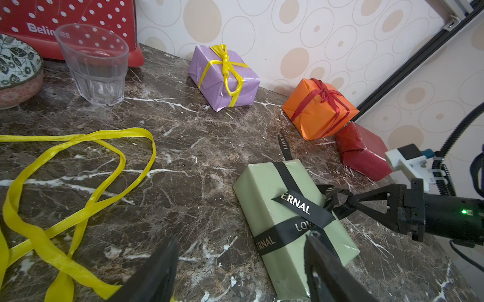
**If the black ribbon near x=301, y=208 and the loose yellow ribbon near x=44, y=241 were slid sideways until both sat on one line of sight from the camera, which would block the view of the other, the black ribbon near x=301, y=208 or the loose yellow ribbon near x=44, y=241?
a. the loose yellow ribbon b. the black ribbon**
a.

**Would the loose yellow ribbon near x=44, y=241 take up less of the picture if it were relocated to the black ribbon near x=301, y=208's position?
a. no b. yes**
b.

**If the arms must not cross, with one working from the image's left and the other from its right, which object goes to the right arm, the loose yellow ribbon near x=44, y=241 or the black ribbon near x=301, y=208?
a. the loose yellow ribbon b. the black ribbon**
b.

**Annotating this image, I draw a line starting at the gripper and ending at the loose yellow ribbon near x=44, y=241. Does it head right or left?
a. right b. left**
b.

